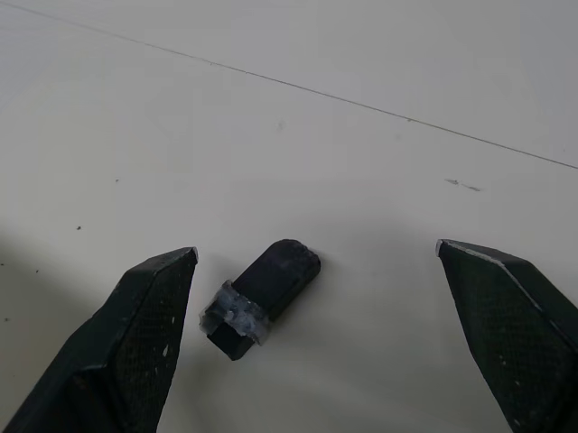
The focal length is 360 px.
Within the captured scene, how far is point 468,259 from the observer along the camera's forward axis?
0.283 feet

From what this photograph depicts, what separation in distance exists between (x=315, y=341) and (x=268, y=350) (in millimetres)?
15

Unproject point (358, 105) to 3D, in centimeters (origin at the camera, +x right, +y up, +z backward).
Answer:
(3.4, 5.1, -16.1)

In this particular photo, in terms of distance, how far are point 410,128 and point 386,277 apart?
0.069 m

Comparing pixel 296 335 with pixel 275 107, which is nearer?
pixel 296 335

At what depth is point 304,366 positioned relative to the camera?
0.350 ft

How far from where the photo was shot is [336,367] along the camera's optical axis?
0.105 metres

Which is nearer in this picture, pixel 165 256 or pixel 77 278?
pixel 165 256

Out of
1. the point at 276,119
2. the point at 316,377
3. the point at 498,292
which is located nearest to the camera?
the point at 498,292

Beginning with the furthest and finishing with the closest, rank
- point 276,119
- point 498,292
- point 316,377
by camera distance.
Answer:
point 276,119 → point 316,377 → point 498,292

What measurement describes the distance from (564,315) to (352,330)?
58 mm

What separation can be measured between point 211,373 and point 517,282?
86 millimetres

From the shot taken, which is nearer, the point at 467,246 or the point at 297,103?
the point at 467,246

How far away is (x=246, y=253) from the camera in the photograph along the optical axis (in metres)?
0.126

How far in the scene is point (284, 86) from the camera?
0.176 metres

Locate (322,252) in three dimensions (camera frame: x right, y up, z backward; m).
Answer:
(0.014, -0.012, -0.122)

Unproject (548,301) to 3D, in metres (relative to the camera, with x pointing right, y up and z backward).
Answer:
(0.049, -0.016, -0.064)

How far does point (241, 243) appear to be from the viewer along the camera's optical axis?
12.8cm

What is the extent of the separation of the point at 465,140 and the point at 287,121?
76 millimetres

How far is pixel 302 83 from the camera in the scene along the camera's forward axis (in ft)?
0.577

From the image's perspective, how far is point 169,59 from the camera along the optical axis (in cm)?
19.5

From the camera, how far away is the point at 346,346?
0.107 m

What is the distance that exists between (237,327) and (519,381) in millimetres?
65
